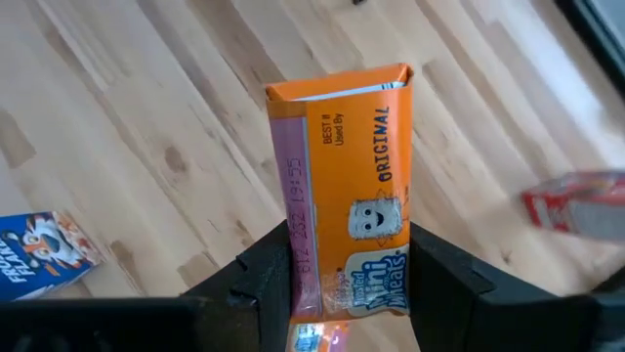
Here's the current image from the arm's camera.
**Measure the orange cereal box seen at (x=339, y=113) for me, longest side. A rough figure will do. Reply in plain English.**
around 7 cm

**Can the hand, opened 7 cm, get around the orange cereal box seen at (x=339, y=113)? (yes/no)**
yes

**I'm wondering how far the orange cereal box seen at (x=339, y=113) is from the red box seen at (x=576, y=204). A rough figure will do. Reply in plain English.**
About 33 cm, straight-line.

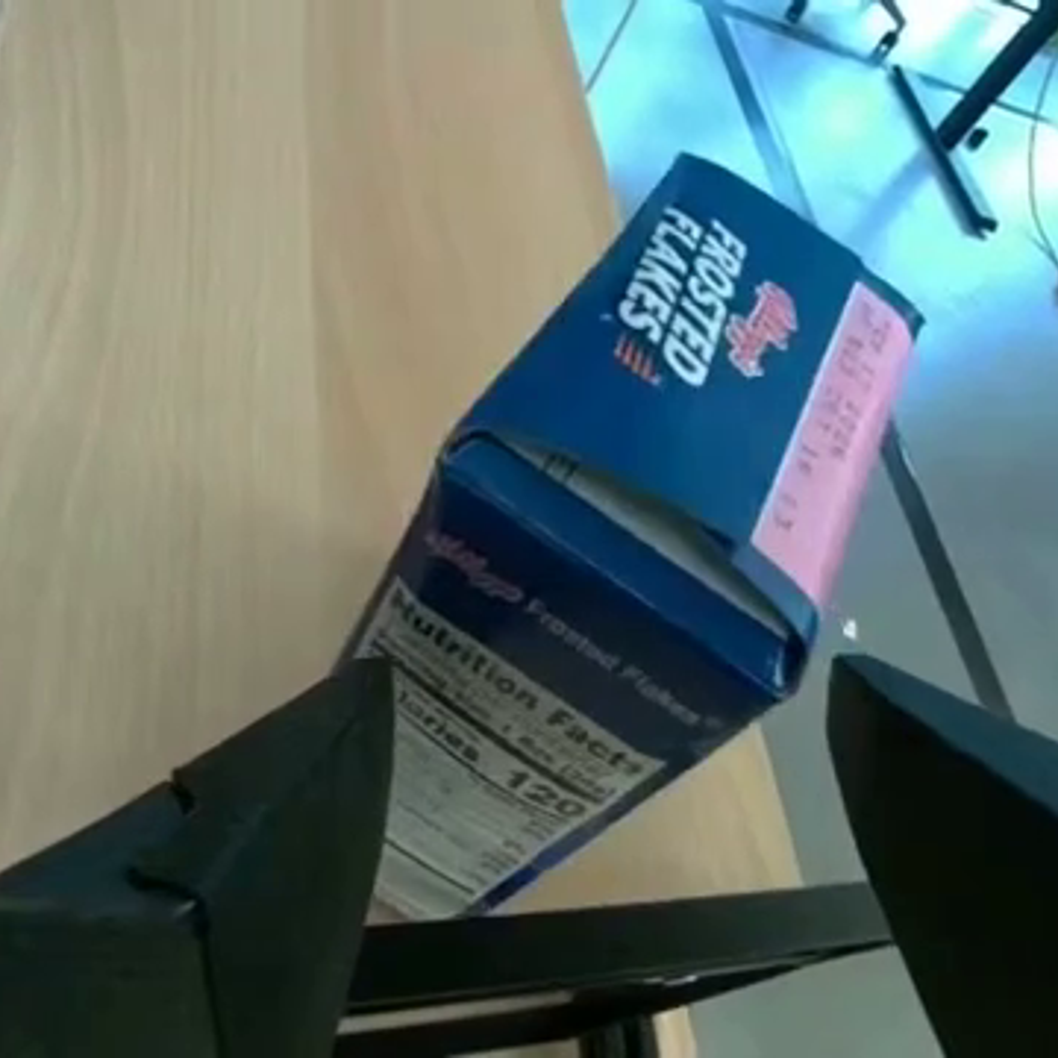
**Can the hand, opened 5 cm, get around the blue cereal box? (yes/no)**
yes

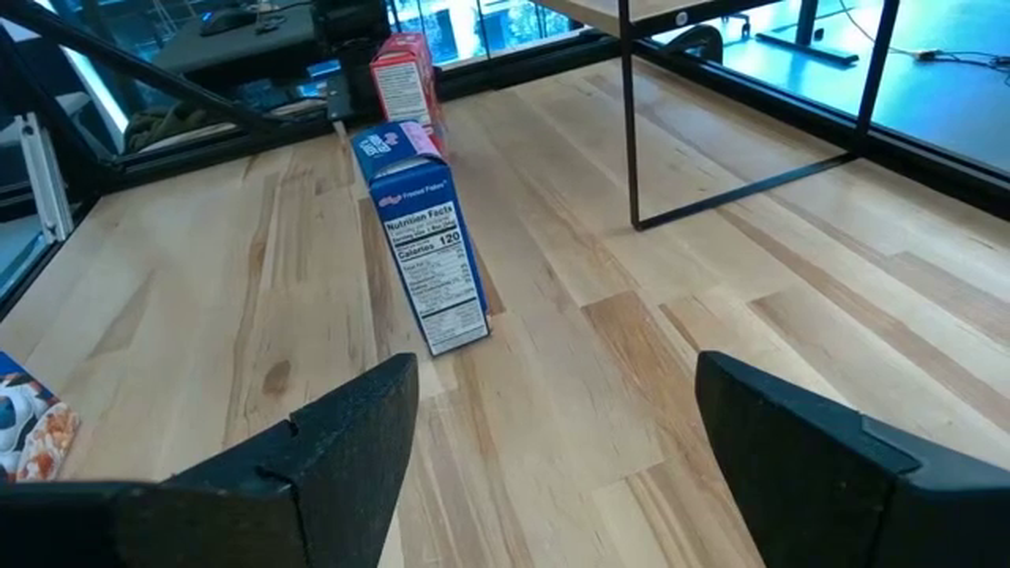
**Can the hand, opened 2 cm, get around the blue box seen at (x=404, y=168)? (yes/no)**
no

